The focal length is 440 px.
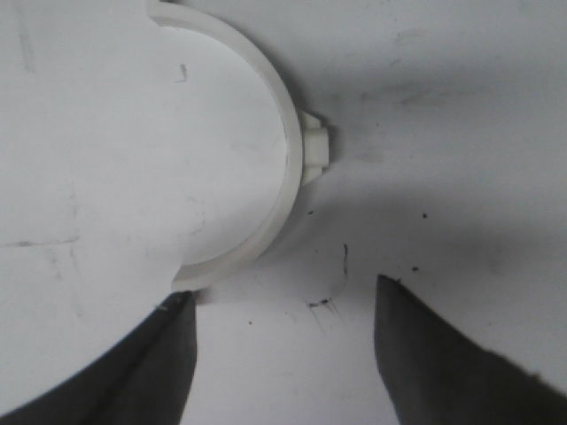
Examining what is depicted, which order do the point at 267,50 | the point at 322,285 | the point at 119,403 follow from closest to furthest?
the point at 119,403, the point at 267,50, the point at 322,285

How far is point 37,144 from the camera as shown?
0.20 meters

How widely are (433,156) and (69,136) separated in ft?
0.56

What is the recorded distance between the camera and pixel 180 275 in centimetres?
21.2

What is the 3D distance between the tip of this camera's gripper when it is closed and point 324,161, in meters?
0.10

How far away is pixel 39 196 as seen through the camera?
206 millimetres

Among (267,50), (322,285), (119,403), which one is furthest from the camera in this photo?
(322,285)

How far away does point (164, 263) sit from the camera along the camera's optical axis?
21.5cm

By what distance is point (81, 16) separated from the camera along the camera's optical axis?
19.5 centimetres

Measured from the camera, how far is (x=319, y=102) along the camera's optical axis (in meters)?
0.21

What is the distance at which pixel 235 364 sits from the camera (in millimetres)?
226

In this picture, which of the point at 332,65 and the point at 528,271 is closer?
the point at 332,65

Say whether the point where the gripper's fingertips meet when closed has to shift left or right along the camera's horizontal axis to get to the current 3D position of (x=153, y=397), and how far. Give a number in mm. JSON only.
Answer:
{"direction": "left", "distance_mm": 27}

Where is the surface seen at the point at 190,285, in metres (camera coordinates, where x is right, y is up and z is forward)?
(-0.043, -0.040, 0.208)

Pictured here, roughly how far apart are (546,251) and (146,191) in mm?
202

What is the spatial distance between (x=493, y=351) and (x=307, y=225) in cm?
12.0

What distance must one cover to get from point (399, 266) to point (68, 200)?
0.539 feet

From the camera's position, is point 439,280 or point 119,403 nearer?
point 119,403

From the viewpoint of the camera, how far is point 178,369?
9.7cm

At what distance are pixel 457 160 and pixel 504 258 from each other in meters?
0.06

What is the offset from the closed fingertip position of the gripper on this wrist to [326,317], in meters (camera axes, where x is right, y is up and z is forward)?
(0.021, -0.027, 0.108)

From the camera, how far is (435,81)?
207 mm

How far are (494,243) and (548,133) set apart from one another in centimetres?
5.9

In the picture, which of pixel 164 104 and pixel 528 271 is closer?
pixel 164 104

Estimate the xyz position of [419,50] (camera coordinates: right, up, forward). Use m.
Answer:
(0.065, 0.071, 0.205)

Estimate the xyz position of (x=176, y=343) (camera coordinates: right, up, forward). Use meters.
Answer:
(-0.023, -0.031, 0.096)

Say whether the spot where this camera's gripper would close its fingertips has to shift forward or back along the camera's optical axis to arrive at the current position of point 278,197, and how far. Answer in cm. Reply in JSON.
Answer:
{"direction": "forward", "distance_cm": 9.3}
